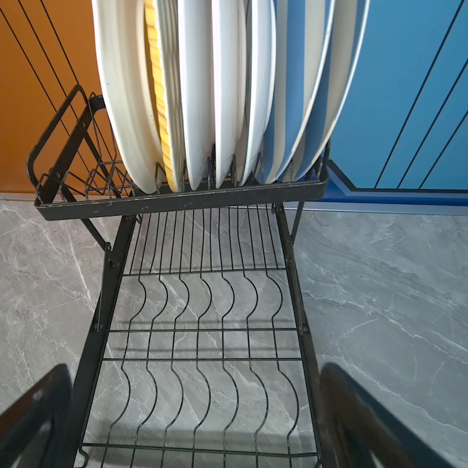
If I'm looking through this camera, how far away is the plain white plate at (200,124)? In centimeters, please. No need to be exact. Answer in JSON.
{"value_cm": 19}
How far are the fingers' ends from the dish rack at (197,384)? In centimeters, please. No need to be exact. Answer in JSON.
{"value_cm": 30}
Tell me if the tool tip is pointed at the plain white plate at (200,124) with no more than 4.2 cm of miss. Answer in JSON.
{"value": false}
